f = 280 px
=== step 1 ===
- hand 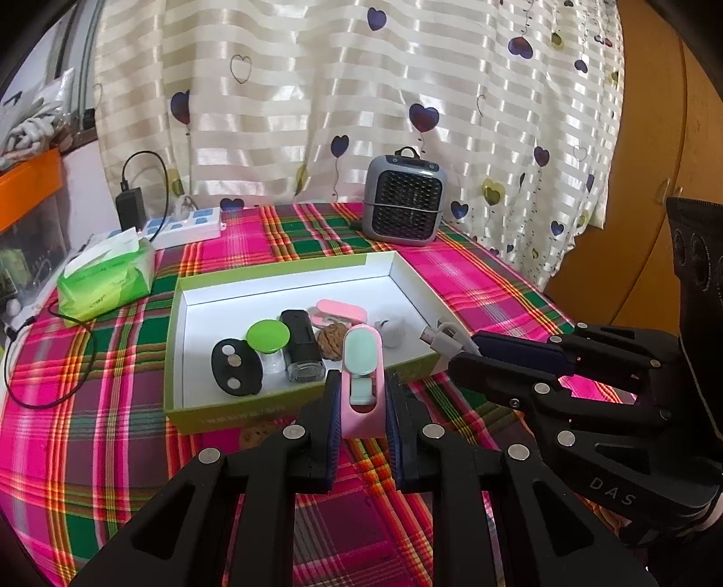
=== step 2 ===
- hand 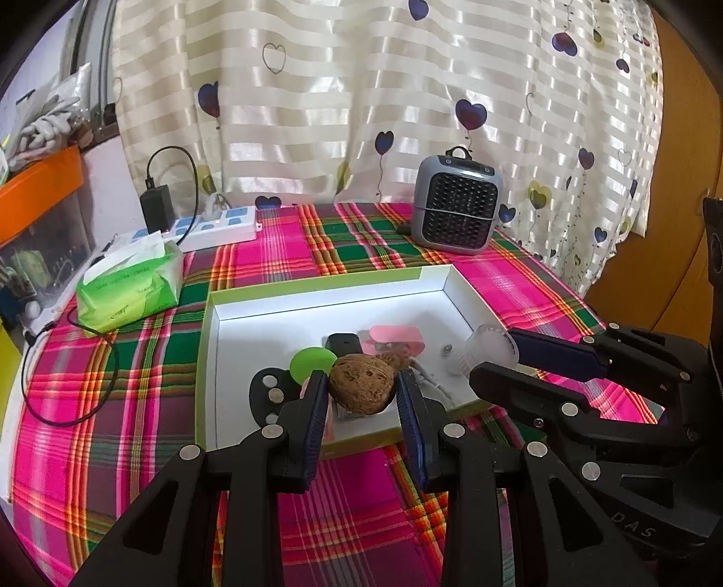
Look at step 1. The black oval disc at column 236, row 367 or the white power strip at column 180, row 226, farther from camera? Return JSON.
{"answer": "white power strip"}
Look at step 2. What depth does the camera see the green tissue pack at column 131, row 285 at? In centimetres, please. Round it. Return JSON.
{"answer_cm": 22}
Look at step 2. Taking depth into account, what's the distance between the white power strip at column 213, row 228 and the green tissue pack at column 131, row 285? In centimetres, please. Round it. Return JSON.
{"answer_cm": 15}
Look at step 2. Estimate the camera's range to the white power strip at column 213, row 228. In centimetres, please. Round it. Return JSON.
{"answer_cm": 34}
